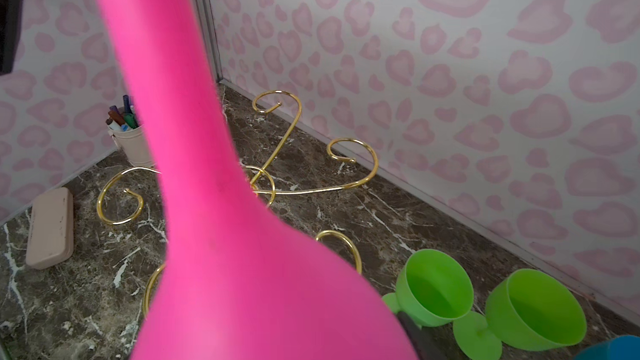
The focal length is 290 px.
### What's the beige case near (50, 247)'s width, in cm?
8.3 centimetres

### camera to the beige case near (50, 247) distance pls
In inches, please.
21.6 inches

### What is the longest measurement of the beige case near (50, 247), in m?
0.165 metres

